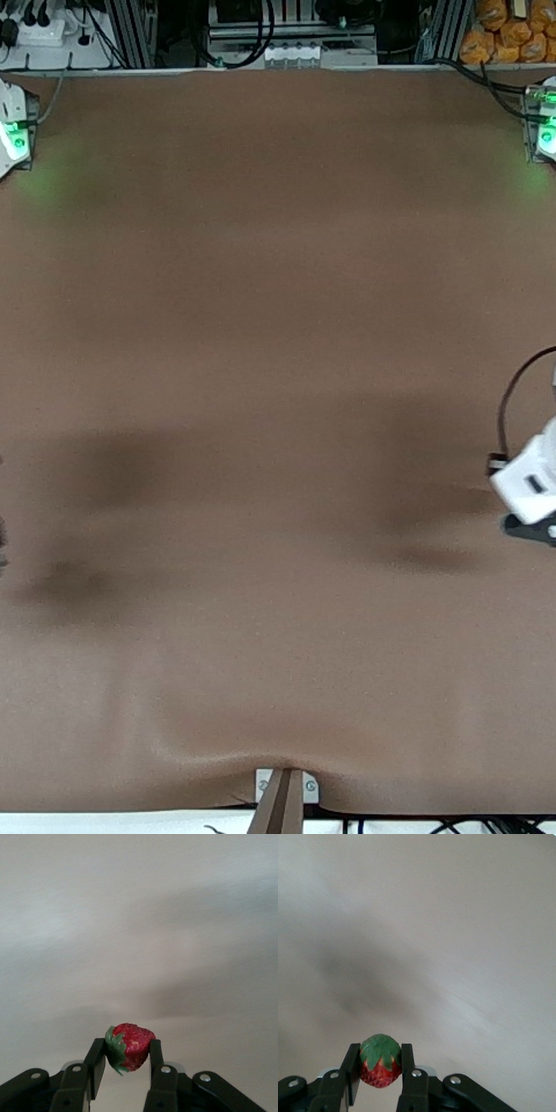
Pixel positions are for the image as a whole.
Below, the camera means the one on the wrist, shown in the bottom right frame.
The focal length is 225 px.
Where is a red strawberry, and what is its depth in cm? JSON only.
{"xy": [379, 1067], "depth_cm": 13.5}
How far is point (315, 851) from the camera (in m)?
0.276
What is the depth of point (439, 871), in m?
0.264
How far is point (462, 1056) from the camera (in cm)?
25.9
